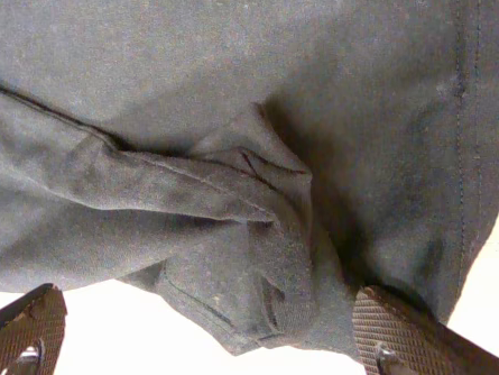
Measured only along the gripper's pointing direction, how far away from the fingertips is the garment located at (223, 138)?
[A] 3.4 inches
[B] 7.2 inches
[A]
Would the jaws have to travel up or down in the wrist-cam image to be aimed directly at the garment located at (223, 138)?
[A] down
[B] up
[B]
